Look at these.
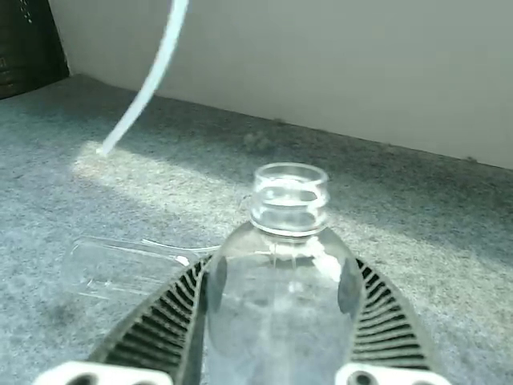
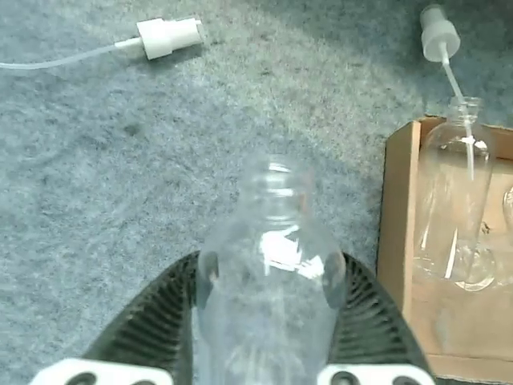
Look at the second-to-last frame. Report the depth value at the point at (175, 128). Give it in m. The depth is 0.509 meters.
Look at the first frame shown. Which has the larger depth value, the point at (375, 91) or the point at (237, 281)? The point at (375, 91) lies farther out.
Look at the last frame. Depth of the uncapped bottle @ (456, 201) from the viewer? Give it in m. About 0.267 meters from the camera.
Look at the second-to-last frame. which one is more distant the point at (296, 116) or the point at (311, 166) The point at (296, 116), it's more distant.
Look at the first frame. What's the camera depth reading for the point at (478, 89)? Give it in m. Its depth is about 0.385 meters.
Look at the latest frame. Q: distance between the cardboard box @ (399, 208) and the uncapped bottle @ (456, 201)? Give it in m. Approximately 0.066 meters.
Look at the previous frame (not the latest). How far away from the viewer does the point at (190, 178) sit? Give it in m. I'd estimate 0.400 meters.
